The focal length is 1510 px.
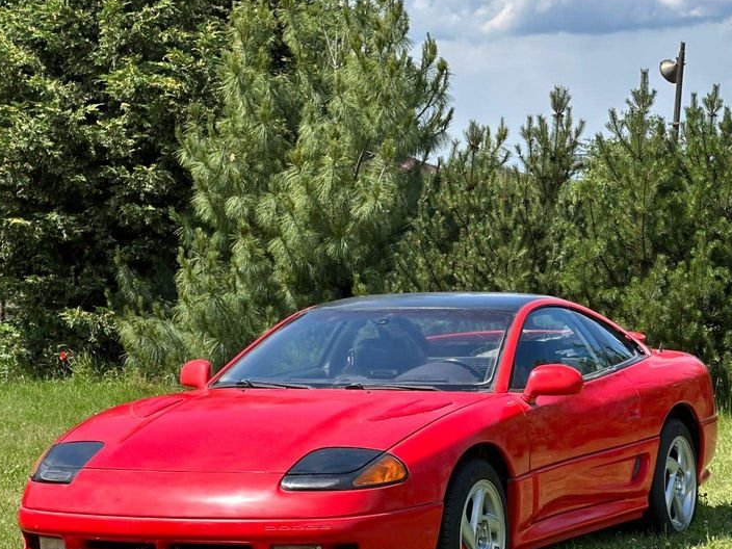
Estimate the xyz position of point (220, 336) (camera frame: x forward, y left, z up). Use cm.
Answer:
(1654, 159, -68)

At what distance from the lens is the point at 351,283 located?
16723 mm

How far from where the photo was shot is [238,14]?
57.3 feet

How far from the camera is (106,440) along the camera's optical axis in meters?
6.79

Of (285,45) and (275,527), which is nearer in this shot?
(275,527)

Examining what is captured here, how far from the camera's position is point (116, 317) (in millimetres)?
18768

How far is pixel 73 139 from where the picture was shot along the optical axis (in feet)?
62.0

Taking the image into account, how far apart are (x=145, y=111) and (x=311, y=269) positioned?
3.93 metres

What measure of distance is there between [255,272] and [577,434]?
9272 mm

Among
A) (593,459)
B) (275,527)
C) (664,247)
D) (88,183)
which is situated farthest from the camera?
(88,183)

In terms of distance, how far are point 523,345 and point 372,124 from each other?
915 centimetres

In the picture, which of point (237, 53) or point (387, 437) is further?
point (237, 53)

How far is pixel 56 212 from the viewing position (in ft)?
62.3

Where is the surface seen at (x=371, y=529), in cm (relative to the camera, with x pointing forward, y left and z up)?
(606, -2, -103)

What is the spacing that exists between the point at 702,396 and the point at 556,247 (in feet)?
20.9

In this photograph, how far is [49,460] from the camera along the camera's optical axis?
22.3 feet

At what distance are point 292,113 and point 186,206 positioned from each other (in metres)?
2.79

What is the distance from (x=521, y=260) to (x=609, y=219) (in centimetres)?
98

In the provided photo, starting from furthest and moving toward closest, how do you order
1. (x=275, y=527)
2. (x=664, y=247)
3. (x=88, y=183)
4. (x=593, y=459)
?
1. (x=88, y=183)
2. (x=664, y=247)
3. (x=593, y=459)
4. (x=275, y=527)

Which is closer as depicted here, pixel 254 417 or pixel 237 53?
pixel 254 417

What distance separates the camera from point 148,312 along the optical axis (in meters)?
19.1

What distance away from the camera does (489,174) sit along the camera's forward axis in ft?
51.9

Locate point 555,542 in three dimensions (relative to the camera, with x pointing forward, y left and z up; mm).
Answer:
(7429, -936, -1321)
